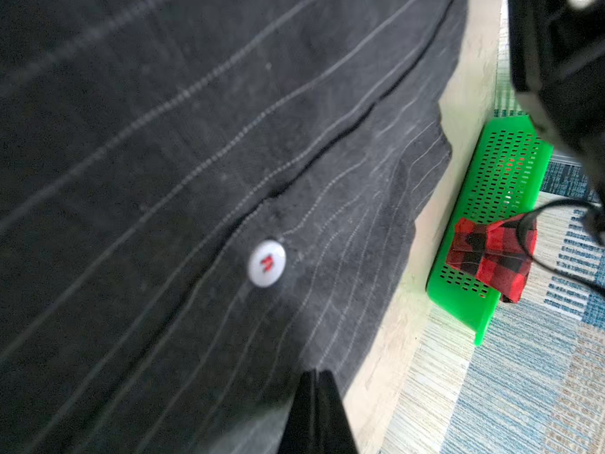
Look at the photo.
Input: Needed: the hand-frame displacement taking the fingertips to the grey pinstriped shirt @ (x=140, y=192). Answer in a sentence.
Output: The fingertips need to go 29 mm left, 69 mm up and 15 mm back.
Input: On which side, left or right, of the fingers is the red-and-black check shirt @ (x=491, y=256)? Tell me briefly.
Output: Right!
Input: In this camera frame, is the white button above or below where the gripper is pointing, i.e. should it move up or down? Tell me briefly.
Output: Up.
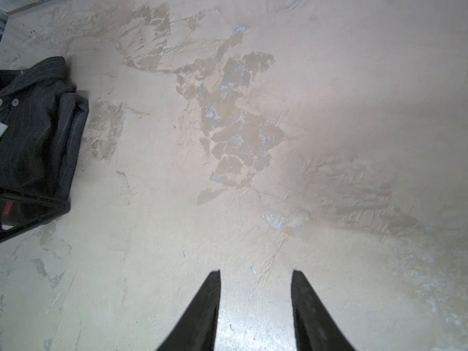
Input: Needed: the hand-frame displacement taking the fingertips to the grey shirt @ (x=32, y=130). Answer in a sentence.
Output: The fingertips need to go 321 mm left, 10 mm up and 224 mm forward.
